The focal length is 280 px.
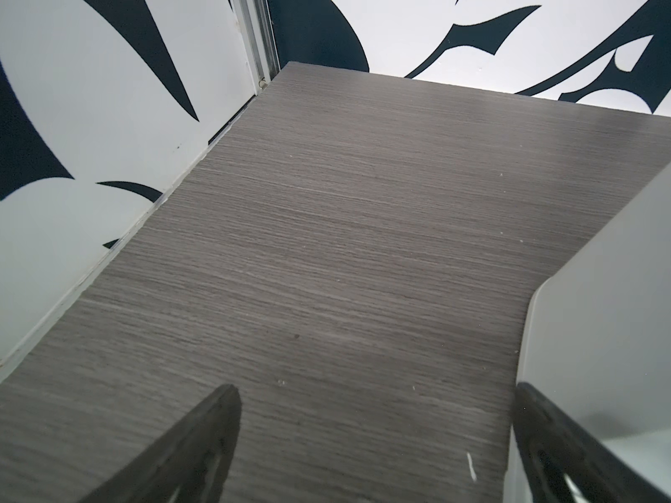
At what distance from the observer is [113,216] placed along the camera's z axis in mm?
280

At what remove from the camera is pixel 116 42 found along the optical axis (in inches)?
9.85

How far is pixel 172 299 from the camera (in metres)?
0.19

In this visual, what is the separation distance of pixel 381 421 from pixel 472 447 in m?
0.05

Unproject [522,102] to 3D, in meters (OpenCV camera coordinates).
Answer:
(0.230, -0.171, 0.315)

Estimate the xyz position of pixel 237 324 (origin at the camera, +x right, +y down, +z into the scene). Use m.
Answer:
(-0.057, 0.041, 0.178)

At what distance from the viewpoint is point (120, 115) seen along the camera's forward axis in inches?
10.49

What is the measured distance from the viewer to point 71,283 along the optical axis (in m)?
0.26

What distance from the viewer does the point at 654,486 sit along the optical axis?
0.194 feet

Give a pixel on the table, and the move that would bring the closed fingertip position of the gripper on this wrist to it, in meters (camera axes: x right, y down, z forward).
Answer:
[351, 217], offset (0.002, -0.073, 0.128)

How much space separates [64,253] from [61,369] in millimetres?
121

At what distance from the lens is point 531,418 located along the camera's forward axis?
0.09 metres

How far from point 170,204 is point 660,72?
548 millimetres

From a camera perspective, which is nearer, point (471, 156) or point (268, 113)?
point (471, 156)

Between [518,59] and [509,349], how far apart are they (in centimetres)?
35.2

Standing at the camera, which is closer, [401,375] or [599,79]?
[401,375]

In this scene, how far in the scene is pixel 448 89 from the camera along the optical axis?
0.34m

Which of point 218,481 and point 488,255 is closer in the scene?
point 218,481
